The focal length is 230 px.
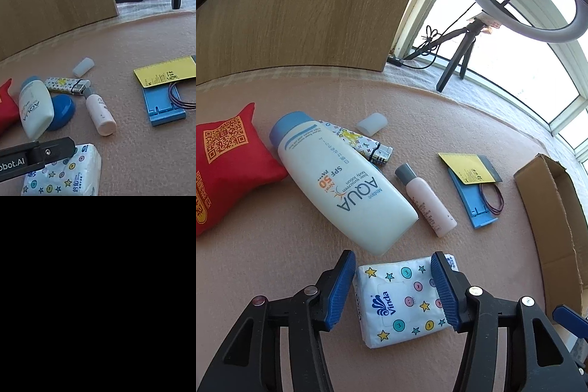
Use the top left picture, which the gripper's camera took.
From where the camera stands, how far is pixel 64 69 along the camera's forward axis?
0.363 meters

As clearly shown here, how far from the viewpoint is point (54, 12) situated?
452mm

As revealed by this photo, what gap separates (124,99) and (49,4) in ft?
0.984

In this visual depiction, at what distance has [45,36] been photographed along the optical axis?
1.595 ft

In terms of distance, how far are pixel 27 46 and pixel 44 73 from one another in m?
0.162

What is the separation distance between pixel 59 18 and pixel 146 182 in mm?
386

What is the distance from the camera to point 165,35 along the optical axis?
1.068ft

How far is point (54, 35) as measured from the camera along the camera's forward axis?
0.484 m

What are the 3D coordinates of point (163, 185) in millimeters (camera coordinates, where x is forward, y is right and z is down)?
(174, 53, 72)

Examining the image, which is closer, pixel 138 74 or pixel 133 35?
pixel 138 74

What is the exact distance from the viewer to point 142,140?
0.214 m

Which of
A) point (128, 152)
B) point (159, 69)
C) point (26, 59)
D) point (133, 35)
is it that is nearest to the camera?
point (128, 152)

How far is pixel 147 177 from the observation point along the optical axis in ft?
0.609

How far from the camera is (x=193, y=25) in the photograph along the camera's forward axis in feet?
1.058

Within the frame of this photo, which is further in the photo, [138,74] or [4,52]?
[4,52]

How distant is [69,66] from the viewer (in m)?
0.364

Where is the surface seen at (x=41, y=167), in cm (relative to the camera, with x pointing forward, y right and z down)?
(14.1, -3.7, 4.2)

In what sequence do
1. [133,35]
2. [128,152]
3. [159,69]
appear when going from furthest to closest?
[133,35] → [159,69] → [128,152]

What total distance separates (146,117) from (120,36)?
0.186m

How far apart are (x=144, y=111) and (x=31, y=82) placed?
0.163 metres

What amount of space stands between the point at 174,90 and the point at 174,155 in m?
0.079

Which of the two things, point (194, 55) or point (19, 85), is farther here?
point (19, 85)

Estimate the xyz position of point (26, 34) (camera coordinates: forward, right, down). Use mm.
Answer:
(488, -162, -149)
